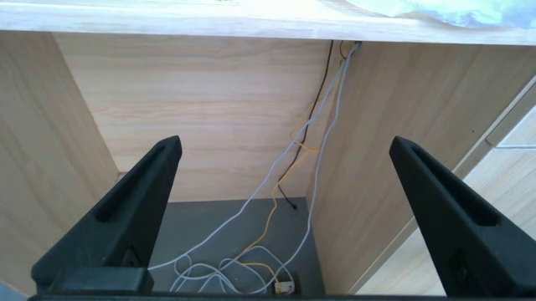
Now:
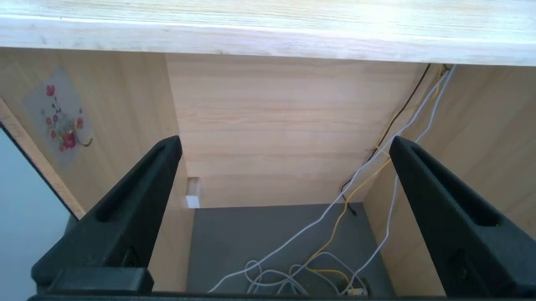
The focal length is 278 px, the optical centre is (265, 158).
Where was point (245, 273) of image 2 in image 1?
[174, 266]
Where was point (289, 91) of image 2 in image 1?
[195, 84]
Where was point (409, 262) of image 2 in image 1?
[332, 255]
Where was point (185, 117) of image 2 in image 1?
[98, 110]
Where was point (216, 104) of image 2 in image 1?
[125, 97]
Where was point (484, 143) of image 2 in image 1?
[371, 132]
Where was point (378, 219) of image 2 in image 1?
[314, 213]
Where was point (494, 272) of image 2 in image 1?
on the gripper
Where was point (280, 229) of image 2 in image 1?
[218, 222]
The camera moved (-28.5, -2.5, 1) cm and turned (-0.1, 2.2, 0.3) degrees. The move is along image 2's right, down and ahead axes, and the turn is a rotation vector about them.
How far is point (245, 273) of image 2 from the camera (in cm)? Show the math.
Match in image 1: (174, 266)
Lens distortion: small
With the camera's turn undone = (174, 266) rotated by (0.1, -2.2, -0.3) degrees = (163, 267)
Parallax in x = 163 - 245 = -82 px
Pixels from centre = 163 - 265 = -102 px
Depth = (focal length * move right - pixels from centre * move ahead) / parallax = (278 * (-28.5) - (-102) * 1) / (-82) = (-7923 - (-102)) / (-82) = -7821 / (-82) = 95.4 cm
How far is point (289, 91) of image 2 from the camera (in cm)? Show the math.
Match in image 1: (195, 84)
Lens distortion: small
With the camera's turn undone = (195, 84) rotated by (0.1, -2.2, -0.3) degrees = (183, 83)
Parallax in x = 183 - 289 = -106 px
Pixels from centre = 183 - 265 = -82 px
Depth = (focal length * move right - pixels from centre * move ahead) / parallax = (278 * (-28.5) - (-82) * 1) / (-106) = (-7923 - (-82)) / (-106) = -7841 / (-106) = 74.0 cm
